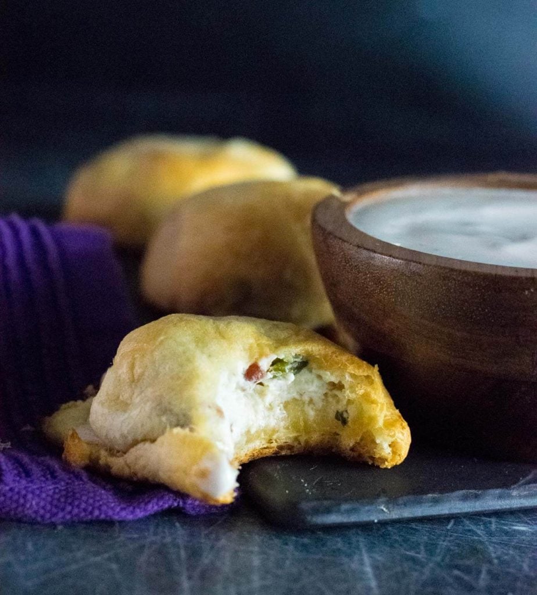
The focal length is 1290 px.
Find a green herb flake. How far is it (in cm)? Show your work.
Pixel: (287, 366)
Opposite edges: (268, 369), (307, 362)
Size in the image = sqrt((307 - 268)^2 + (369 - 362)^2) = 40 px
Physical size: about 1.0 cm
Distance from the camera = focal length * physical size / size in the image = 1290 * 1.0 / 40 = 32.2 cm
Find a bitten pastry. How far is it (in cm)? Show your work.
Pixel: (228, 403)
Opposite edges: (43, 424), (389, 397)
Size in the image = sqrt((389 - 43)^2 + (424 - 397)^2) = 347 px
Physical size: about 8.7 cm
Distance from the camera = focal length * physical size / size in the image = 1290 * 8.7 / 347 = 32.3 cm
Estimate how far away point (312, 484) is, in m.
0.316
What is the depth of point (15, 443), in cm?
33.7
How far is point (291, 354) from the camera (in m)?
0.329
